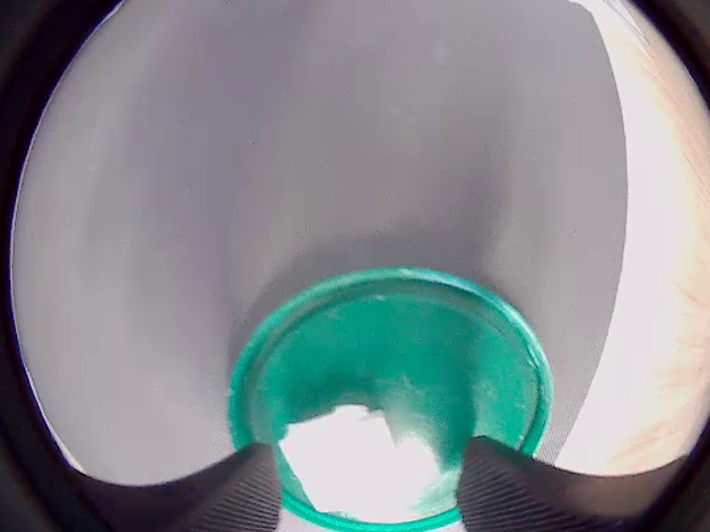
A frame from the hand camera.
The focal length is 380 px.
Estimate the camera's range to the spot at x=495, y=399. [centimetres] Answer in JSON.
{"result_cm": 8.5}
Compute the norm of the vector from the spot at x=352, y=495 to the spot at x=495, y=399. [centimetres] Answer in JSON.
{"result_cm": 5.0}
Tell me if the spot at x=352, y=495 is beyond 7 cm from the camera. Answer in JSON.
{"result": true}
How far does the spot at x=406, y=453 lie from the point of view of this shot? [centimetres] Answer in JSON.
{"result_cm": 8.6}
From the camera, how far is the spot at x=124, y=188? [centimetres] Answer in JSON.
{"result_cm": 8.7}
Are the camera and the spot at x=420, y=511 separated by more than 3 cm? Answer in JSON.
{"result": true}
What's the depth of the spot at x=434, y=16 in this frame? [centimetres] Answer in JSON.
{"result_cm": 8.5}
How far does the spot at x=466, y=207 lie from the point of view of this shot? [centimetres] Answer in JSON.
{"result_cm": 8.6}
